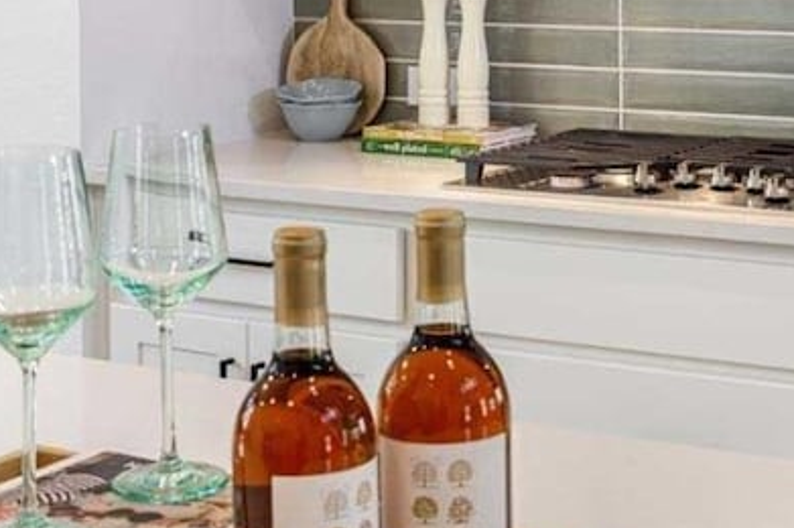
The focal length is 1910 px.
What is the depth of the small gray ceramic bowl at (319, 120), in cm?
362.3
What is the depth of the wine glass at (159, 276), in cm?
123.4
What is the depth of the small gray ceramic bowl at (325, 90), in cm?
365.8
